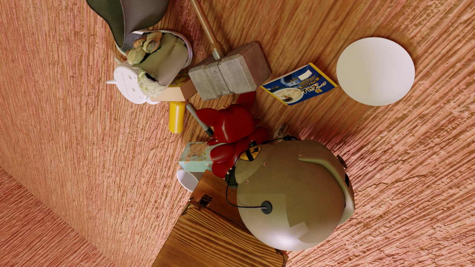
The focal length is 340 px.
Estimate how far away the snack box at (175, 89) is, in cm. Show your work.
Edge pixels: (152, 101), (187, 71)
True span across the line of sight ~ 11.9 cm
Apparent span = sqrt((187 - 152)**2 + (101 - 71)**2) = 46 px
Distance from the camera = focal length * true span / apparent span = 340 * 11.9 / 46 = 88.0 cm
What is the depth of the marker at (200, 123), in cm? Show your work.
Edge pixels: (187, 104), (212, 135)
True span across the line of sight ~ 11.4 cm
Apparent span = sqrt((212 - 187)**2 + (135 - 104)**2) = 40 px
Distance from the camera = focal length * true span / apparent span = 340 * 11.4 / 40 = 96.9 cm
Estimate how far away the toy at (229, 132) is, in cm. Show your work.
Edge pixels: (201, 108), (224, 177)
True span across the line of sight ~ 17.5 cm
Apparent span = sqrt((224 - 201)**2 + (177 - 108)**2) = 73 px
Distance from the camera = focal length * true span / apparent span = 340 * 17.5 / 73 = 81.5 cm
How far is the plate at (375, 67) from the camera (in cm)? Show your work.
Edge pixels: (336, 71), (415, 71)
True span across the line of sight ~ 14.4 cm
Apparent span = 415 - 336 = 79 px
Distance from the camera = focal length * true span / apparent span = 340 * 14.4 / 79 = 62.0 cm
